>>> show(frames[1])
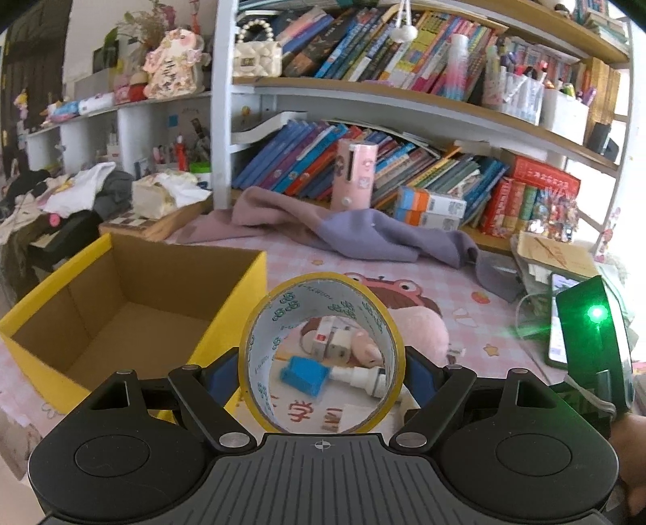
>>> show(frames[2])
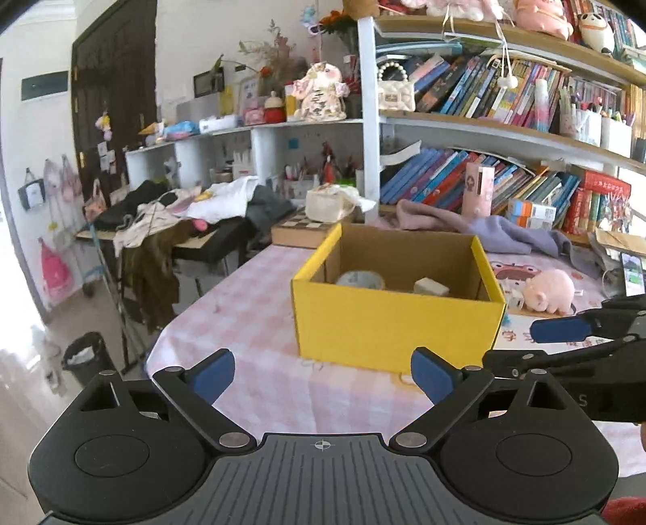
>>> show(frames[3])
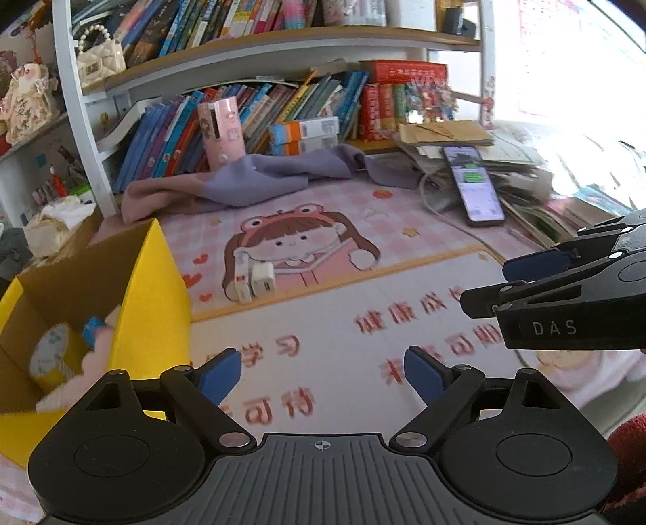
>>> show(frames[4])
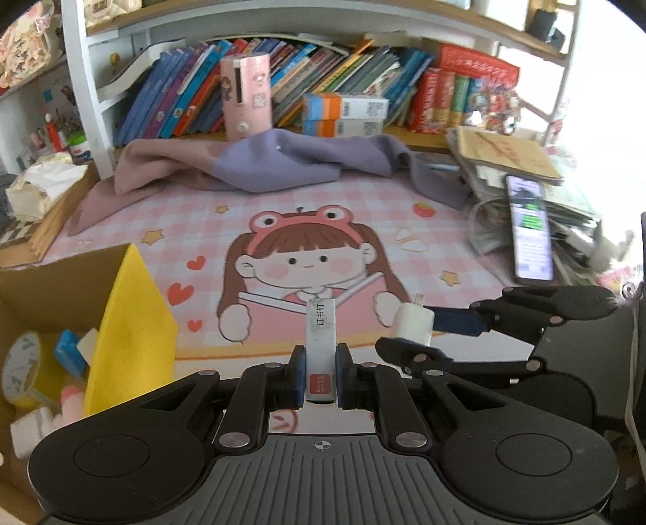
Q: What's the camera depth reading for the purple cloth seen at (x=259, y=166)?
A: Roughly 41 cm.
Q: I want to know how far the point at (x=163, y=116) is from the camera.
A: Roughly 47 cm.
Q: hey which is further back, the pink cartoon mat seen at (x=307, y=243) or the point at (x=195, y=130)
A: The point at (x=195, y=130).
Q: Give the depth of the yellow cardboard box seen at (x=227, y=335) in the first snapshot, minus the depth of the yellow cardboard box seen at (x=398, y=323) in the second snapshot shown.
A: -8 cm.
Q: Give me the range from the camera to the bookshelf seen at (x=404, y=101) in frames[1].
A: Roughly 56 cm.
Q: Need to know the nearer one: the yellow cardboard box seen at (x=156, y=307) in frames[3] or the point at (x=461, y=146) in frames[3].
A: The yellow cardboard box seen at (x=156, y=307) in frames[3].
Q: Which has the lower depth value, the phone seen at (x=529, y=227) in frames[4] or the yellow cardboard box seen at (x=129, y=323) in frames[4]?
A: The yellow cardboard box.
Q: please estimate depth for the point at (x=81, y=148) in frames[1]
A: Roughly 82 cm.
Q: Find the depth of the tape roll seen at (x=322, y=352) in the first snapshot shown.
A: Roughly 34 cm.
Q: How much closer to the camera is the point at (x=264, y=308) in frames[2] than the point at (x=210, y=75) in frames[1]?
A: 8 cm.
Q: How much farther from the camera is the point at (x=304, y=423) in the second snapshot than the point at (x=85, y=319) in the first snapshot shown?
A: 10 cm.
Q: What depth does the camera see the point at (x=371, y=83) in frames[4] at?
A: Roughly 48 cm.
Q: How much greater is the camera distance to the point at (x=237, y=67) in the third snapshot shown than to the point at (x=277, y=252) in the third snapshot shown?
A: Roughly 20 cm.
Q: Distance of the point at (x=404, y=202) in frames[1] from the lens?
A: Roughly 60 cm.
